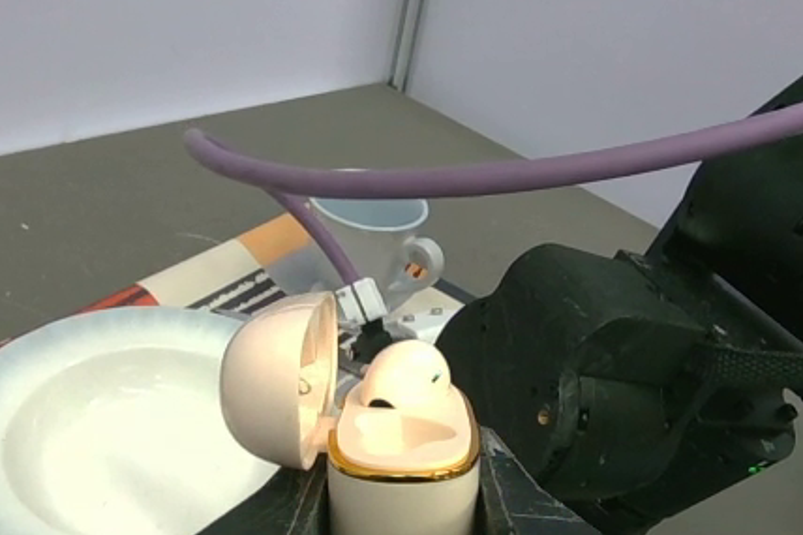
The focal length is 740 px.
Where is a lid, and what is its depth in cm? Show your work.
Location: (280, 359)
Opposite edges: (279, 303), (279, 462)
Apparent span = 462 - 303 = 159 px
Actual span ≈ 2.4 cm
Depth = focal length * actual span / apparent span = 740 * 2.4 / 159 = 11.2 cm
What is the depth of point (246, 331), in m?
0.107
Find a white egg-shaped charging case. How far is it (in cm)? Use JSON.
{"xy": [400, 440], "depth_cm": 10.6}
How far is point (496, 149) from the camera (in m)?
0.895
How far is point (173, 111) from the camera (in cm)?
80.2
